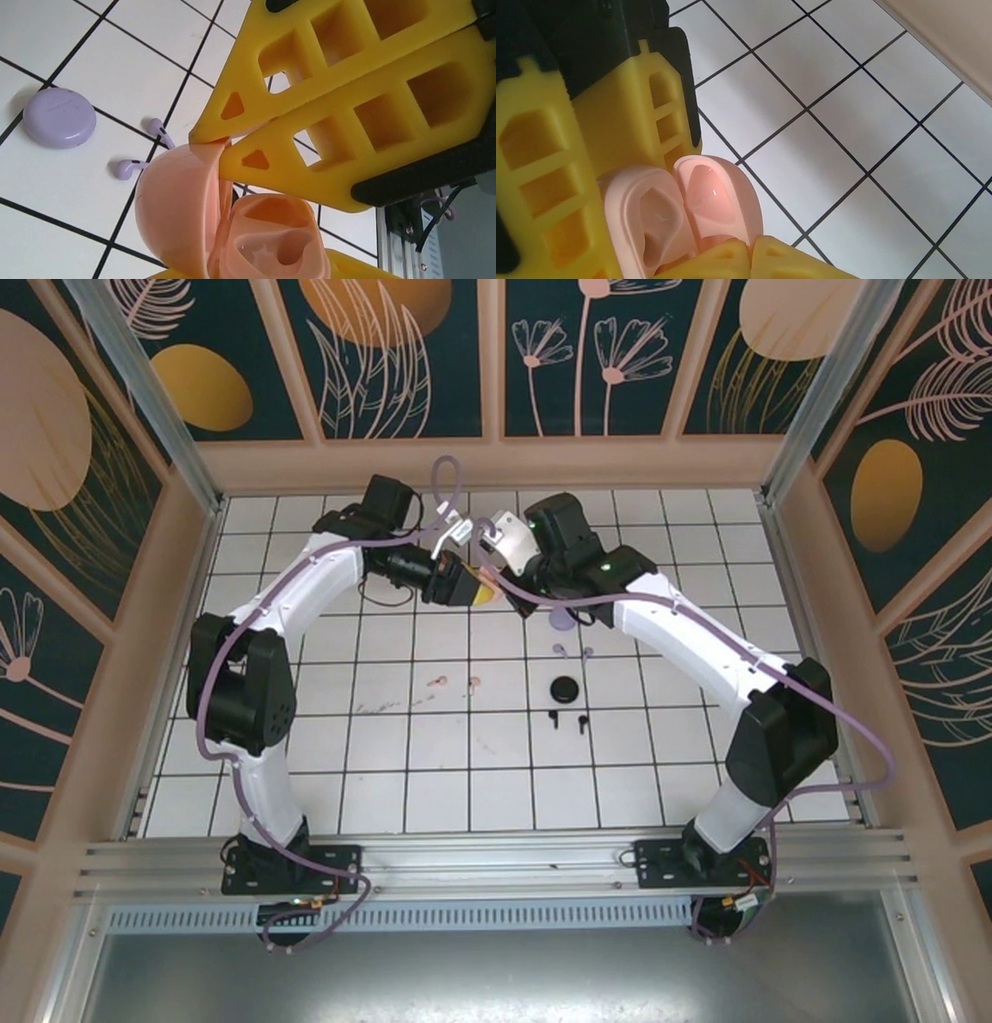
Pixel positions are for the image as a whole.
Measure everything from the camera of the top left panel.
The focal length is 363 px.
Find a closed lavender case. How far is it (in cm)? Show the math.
Location: (60, 118)
Edge pixels: (59, 88), (59, 148)
Apparent size = 148 - 88 = 60 px
Real size ≈ 4.7 cm
Depth = focal length * real size / apparent size = 363 * 4.7 / 60 = 28.4 cm
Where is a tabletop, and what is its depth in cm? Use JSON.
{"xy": [84, 53], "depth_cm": 32.7}
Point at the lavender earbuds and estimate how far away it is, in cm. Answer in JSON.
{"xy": [124, 167], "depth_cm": 29.1}
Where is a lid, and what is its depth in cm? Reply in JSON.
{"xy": [180, 208], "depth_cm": 6.2}
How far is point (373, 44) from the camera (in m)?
0.07
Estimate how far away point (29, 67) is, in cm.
29.1
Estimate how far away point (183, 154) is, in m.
0.07
